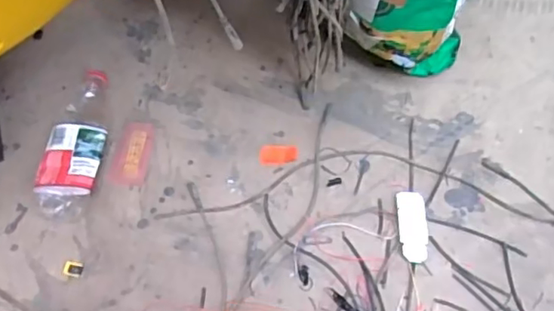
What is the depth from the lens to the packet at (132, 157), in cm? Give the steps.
Opposite edges: (139, 122), (125, 184)
Actual size across the line of sight ≈ 8.7 cm
Size in pixels = √((139 − 125)² + (184 − 122)²) = 64 px
Focal length ≈ 590 px
Distance = focal length × actual size ÷ size in pixels = 590 × 8.7 ÷ 64 = 80.2 cm
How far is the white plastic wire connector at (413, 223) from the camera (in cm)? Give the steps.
Opposite edges: (408, 191), (417, 263)
Actual size across the line of sight ≈ 9.3 cm
Size in pixels = √((417 − 408)² + (263 − 191)²) = 73 px
Distance = focal length × actual size ÷ size in pixels = 590 × 9.3 ÷ 73 = 75.2 cm
